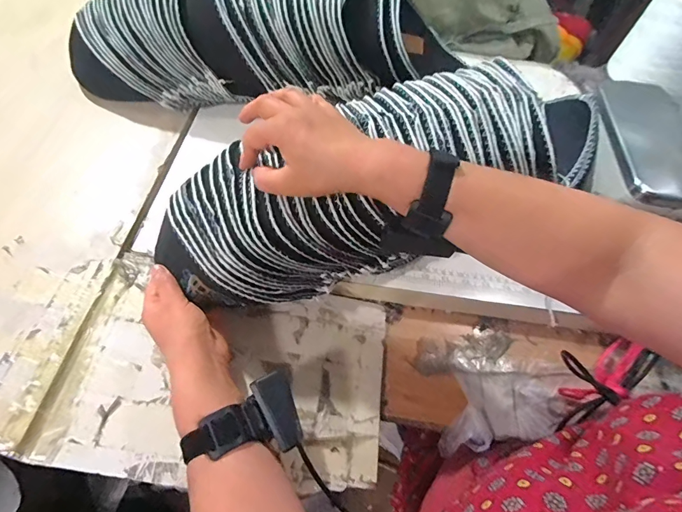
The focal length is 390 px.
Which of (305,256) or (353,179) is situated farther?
(305,256)

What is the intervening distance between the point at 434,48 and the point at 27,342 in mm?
729

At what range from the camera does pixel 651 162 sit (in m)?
0.464

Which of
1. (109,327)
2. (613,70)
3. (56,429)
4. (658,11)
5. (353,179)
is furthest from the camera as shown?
(613,70)

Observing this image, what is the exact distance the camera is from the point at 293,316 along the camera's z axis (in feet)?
1.568

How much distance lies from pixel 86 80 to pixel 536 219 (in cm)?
66.8

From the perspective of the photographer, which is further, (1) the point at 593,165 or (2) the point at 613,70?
(2) the point at 613,70

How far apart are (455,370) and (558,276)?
0.632ft

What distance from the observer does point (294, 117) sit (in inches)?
13.73

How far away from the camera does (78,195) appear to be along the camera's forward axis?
0.522 m

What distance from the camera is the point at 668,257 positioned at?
27.3cm

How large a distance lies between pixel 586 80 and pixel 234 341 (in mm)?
751

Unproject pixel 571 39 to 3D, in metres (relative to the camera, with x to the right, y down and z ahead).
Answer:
(0.745, -0.698, 1.270)

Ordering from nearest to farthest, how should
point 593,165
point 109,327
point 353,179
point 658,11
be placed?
point 353,179 → point 109,327 → point 593,165 → point 658,11

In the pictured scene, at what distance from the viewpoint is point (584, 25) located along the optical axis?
1280 millimetres

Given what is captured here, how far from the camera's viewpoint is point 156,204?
1.715 feet

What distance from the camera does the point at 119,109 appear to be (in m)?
0.601

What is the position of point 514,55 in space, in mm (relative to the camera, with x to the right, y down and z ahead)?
(329, -380, 747)

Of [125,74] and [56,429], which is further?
[125,74]

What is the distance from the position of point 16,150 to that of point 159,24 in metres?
0.270

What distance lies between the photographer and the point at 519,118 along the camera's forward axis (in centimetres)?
43.2

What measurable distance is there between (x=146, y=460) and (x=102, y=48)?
0.536 metres

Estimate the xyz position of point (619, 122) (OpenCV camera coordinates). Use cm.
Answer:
(34.9, -16.7, 49.3)
